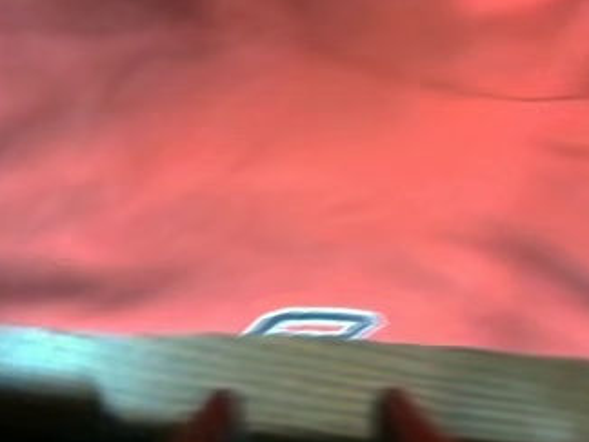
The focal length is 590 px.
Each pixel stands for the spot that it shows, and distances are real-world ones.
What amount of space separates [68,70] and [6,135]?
0.92 inches

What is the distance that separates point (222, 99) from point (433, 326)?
12.2 cm

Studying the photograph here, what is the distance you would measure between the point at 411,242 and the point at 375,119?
49mm

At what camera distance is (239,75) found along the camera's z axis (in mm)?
170

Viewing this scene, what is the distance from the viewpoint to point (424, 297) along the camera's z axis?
223 millimetres

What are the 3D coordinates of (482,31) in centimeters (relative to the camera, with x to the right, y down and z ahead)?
(6.2, -6.2, 19.0)

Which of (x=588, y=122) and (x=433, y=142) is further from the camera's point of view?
(x=588, y=122)

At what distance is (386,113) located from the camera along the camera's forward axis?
0.624ft

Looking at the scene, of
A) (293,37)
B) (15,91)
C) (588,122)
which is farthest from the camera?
(588,122)

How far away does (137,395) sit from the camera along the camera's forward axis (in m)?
0.208

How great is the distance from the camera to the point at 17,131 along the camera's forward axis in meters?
0.154

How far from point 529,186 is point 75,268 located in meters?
0.163

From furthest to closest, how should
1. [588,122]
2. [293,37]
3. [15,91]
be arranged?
[588,122], [293,37], [15,91]

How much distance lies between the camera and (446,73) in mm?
192

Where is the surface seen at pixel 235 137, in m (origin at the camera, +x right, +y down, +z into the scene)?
(-0.018, -0.025, 0.176)

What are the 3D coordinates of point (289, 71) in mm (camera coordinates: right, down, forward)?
(-1, -44, 175)

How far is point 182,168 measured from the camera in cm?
17.4

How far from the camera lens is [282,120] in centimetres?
18.0

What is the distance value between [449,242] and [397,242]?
2.3cm

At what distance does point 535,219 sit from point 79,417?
183 millimetres

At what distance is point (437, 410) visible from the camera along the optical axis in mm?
265

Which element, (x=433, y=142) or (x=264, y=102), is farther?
(x=433, y=142)
